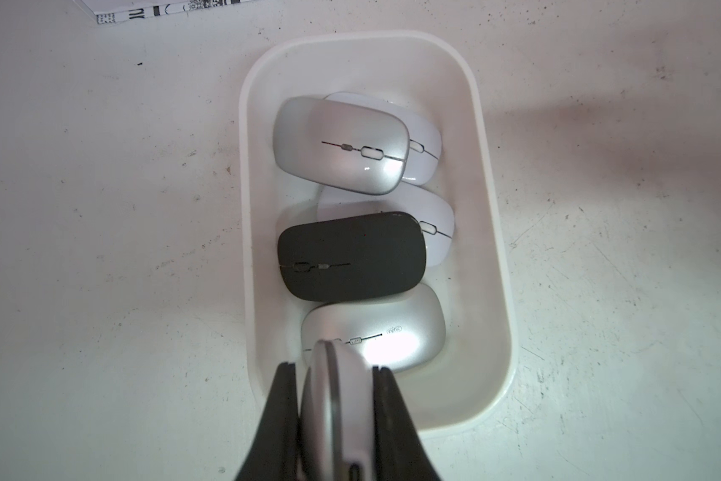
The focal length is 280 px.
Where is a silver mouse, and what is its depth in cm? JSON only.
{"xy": [392, 328], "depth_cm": 20.8}
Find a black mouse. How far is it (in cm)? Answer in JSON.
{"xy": [350, 258], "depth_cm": 20.0}
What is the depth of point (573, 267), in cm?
24.2
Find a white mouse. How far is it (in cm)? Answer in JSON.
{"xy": [424, 133], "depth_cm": 23.2}
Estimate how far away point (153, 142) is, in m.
0.250
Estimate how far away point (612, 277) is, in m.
0.242
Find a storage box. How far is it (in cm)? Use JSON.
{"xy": [404, 66], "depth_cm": 22.1}
